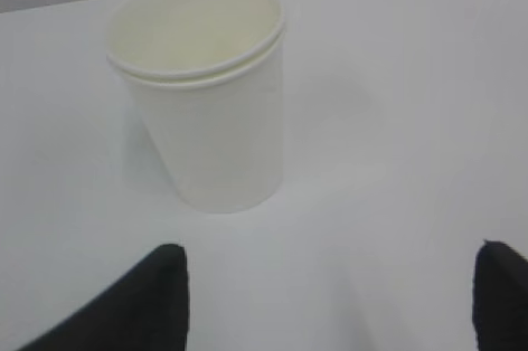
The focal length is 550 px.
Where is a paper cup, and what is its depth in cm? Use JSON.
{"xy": [195, 40], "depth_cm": 24.5}
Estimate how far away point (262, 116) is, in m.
0.22
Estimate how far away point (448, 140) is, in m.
0.28
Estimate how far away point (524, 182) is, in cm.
25.4
